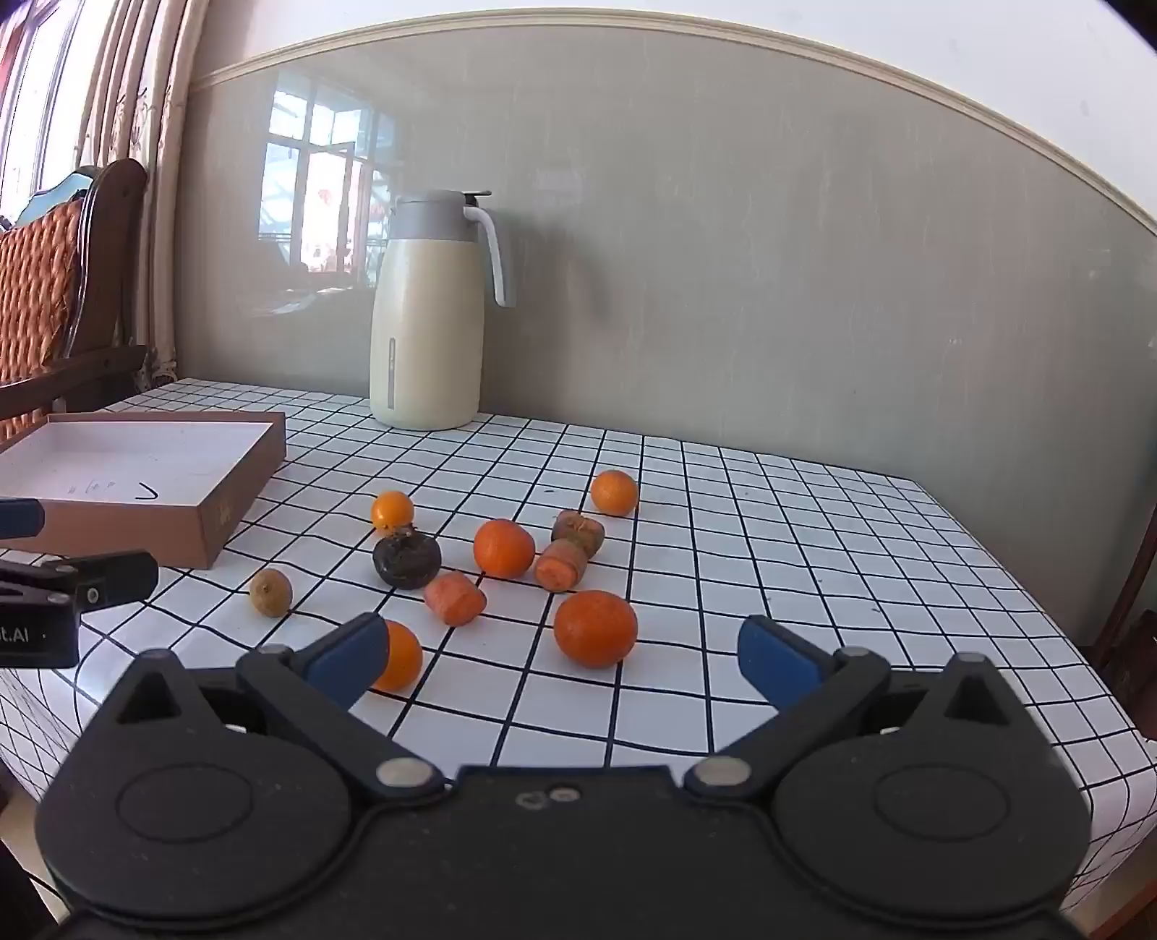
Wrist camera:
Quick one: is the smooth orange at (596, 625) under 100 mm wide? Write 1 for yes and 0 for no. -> 1
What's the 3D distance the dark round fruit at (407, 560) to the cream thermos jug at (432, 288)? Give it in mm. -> 350
